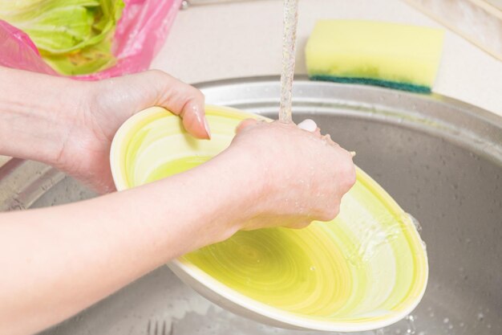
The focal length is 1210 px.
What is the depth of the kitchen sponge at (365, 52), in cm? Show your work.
Opposite edges: (306, 44), (439, 62)
Actual size ≈ 10.3 cm
Size in the image = √((439 − 306)² + (62 − 44)²) = 134 px
Distance = focal length × actual size ÷ size in the image = 1210 × 10.3 ÷ 134 = 93.0 cm
